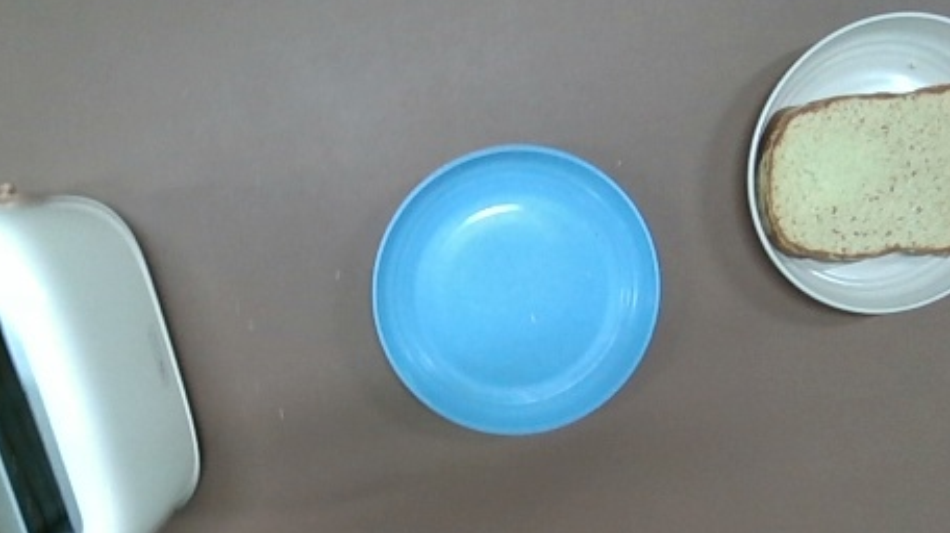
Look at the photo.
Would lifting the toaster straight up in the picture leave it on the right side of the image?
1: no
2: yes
1
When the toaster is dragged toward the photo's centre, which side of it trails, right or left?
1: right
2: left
2
